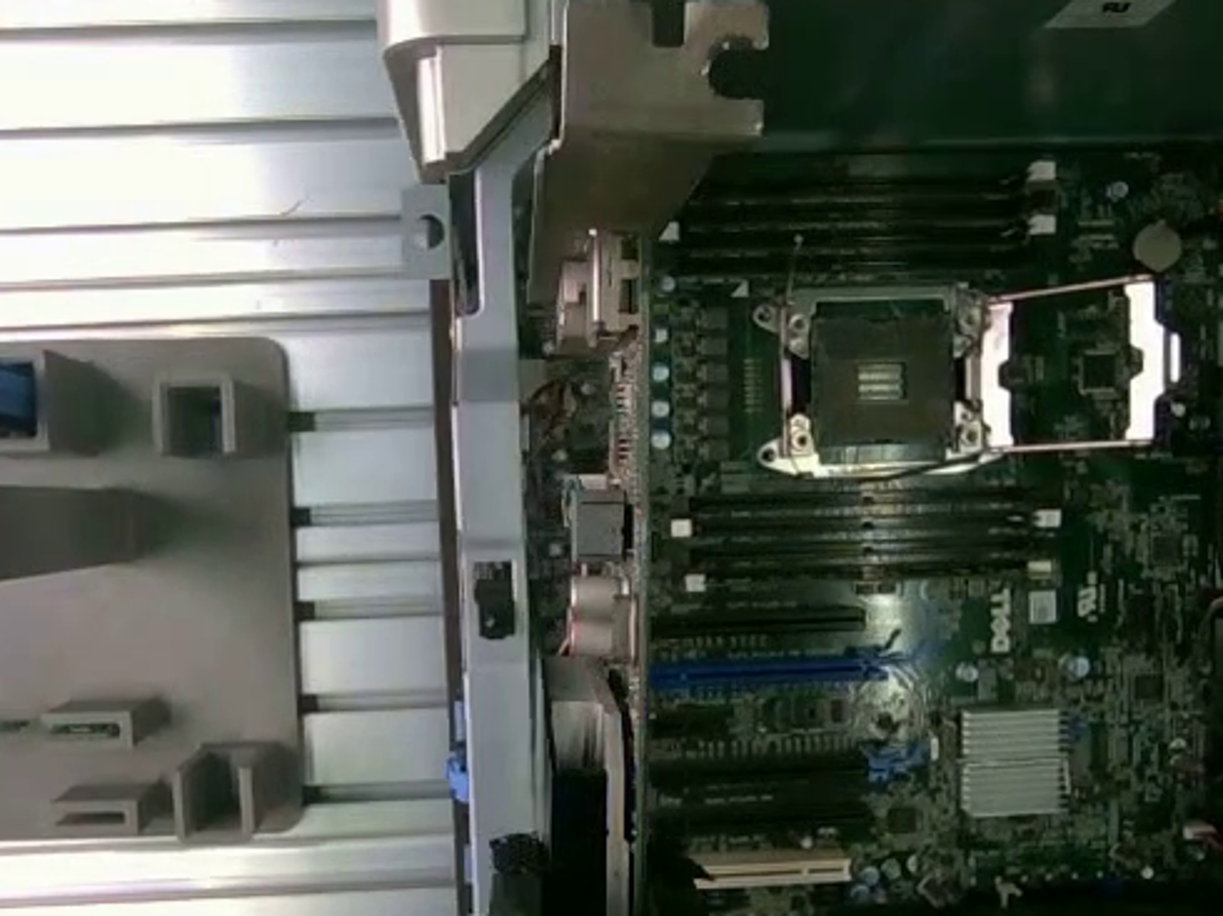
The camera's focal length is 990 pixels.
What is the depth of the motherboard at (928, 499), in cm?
40.5
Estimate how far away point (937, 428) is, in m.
0.40
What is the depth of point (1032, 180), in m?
0.38
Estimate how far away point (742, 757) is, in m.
0.41
